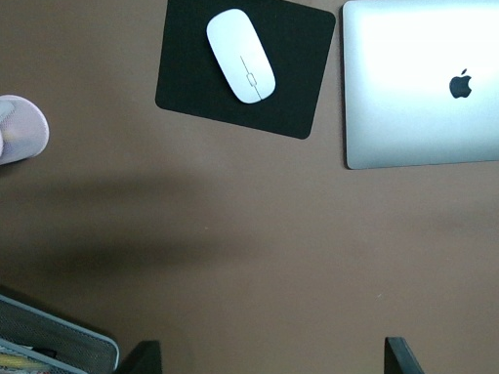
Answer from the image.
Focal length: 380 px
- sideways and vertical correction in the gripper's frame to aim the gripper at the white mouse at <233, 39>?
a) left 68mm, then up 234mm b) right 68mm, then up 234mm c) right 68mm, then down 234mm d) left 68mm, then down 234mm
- a
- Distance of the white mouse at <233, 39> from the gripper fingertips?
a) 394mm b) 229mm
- a
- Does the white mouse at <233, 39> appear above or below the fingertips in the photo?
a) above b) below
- a
